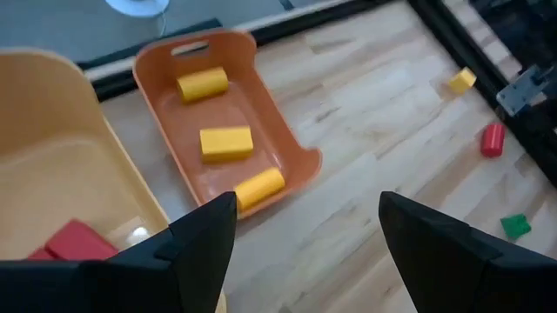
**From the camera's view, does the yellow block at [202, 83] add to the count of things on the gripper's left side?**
yes

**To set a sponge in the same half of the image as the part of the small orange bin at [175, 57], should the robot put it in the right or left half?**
left

